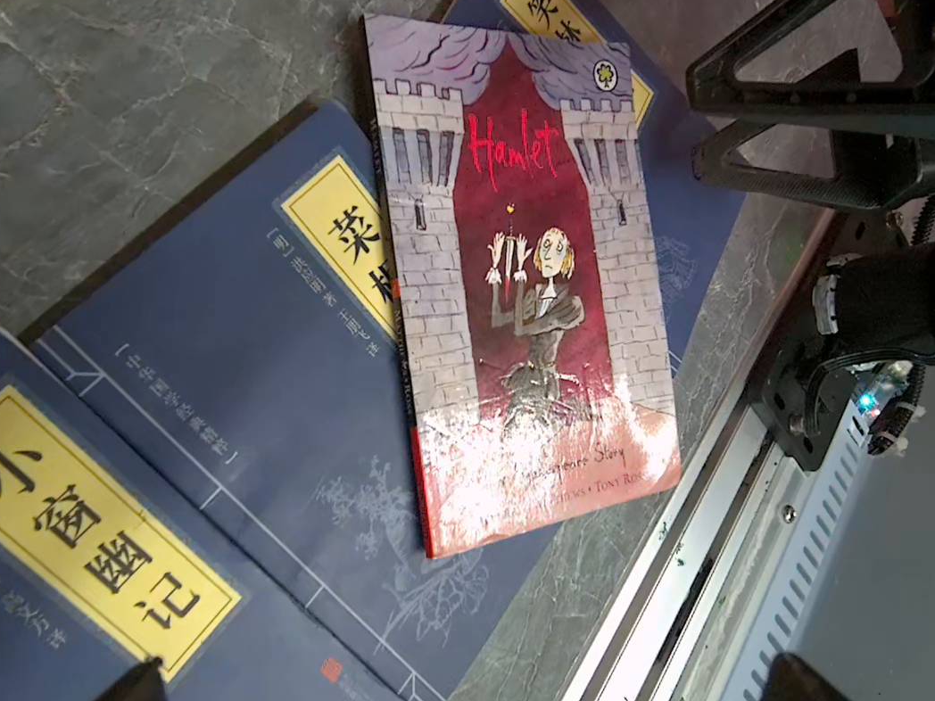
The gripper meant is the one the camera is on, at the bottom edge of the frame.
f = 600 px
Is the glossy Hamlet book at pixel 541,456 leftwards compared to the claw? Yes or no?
No.
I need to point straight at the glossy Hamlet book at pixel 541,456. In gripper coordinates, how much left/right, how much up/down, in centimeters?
3.5 to the right / 6.5 down
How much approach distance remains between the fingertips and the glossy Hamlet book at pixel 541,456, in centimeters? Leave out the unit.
14.8
